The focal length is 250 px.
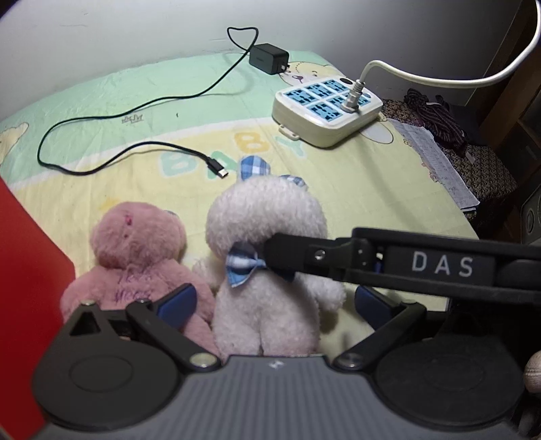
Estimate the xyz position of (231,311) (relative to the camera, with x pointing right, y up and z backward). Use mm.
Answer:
(-28, -50, -138)

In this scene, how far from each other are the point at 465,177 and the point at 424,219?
489mm

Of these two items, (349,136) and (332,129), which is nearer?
(332,129)

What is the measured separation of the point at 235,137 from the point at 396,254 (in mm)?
237

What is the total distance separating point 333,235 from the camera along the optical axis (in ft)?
0.720

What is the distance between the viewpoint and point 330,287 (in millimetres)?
157

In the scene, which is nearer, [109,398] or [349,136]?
[109,398]

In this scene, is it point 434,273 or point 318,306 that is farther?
point 318,306

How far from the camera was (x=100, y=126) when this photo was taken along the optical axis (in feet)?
0.812

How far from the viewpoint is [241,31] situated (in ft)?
1.248

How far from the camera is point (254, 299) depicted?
136 mm

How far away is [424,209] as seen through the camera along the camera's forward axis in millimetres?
263

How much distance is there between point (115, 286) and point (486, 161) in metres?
1.065

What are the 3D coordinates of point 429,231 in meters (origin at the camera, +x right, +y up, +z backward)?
(0.169, -0.006, -0.245)

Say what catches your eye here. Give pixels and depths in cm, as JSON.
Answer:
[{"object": "pink bear plush", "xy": [135, 250], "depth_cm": 13.1}]

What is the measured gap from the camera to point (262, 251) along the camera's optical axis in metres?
0.137

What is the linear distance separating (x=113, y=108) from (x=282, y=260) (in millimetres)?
328

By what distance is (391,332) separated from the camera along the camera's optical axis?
7.1 centimetres
